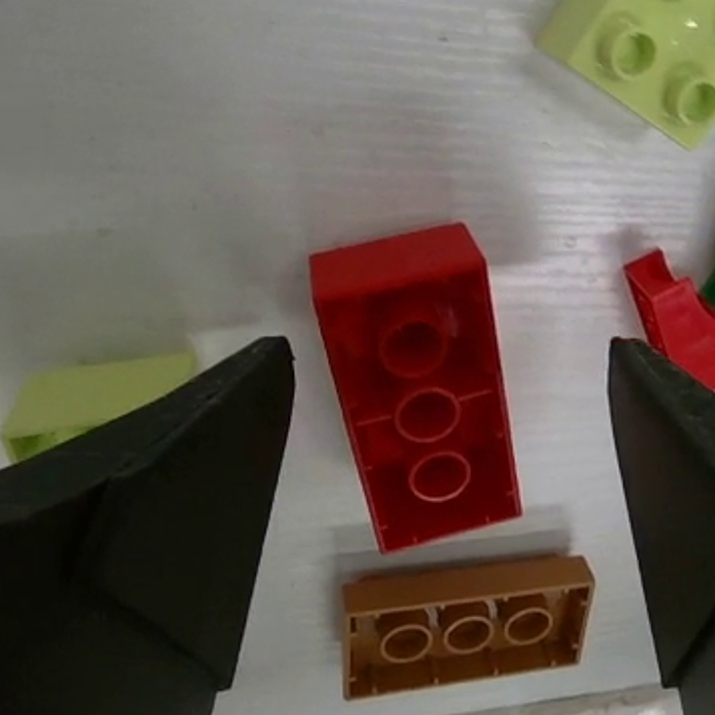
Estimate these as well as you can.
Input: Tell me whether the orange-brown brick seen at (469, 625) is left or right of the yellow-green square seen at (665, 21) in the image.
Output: Left
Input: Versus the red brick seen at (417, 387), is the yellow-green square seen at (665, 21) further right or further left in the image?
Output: Right
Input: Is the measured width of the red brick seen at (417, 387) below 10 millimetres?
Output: No
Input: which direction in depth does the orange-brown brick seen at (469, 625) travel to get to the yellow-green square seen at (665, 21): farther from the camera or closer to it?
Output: Closer
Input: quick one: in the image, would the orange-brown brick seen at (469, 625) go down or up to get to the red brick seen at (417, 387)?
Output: Up
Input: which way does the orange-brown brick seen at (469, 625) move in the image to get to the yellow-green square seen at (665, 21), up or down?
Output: Up
